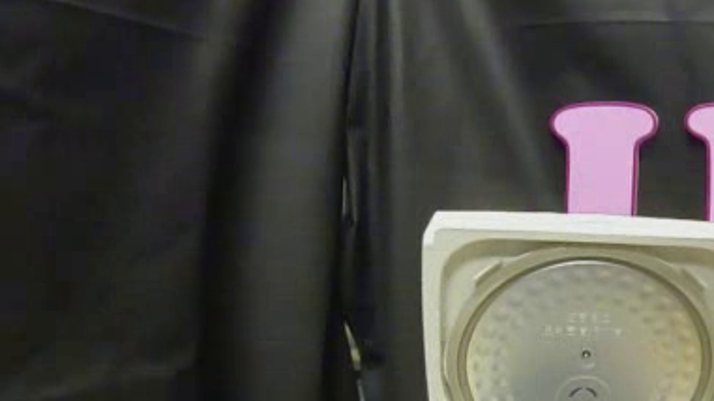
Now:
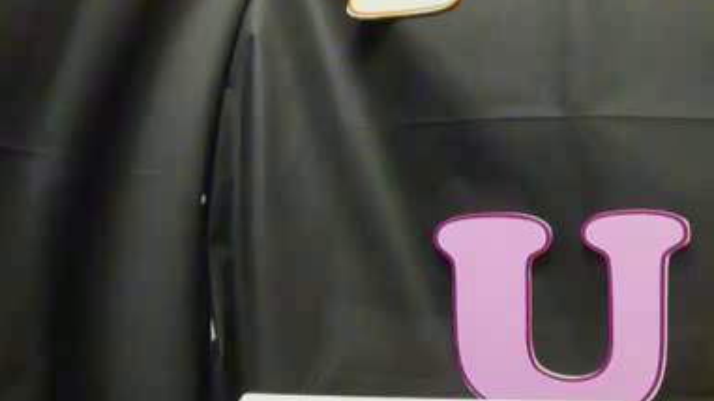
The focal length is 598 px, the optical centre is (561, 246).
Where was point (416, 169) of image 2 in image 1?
[534, 64]
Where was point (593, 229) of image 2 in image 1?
[694, 118]
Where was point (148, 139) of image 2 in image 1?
[297, 33]
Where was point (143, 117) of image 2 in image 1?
[292, 13]
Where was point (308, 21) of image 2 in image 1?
out of view
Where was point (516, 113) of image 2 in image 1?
[629, 19]
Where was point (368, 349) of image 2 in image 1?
hidden
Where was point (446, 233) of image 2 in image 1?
[562, 119]
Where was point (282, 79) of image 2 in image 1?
out of view
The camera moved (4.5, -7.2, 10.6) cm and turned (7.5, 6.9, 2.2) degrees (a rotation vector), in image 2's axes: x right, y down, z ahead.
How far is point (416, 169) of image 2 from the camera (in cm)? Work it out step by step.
Same point in image 1: (534, 64)
Lens distortion: too large to triangulate
Depth by eye: about 77.3 cm
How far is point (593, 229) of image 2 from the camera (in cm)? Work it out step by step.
Same point in image 1: (694, 118)
Lens distortion: too large to triangulate
Depth by eye: about 71.9 cm
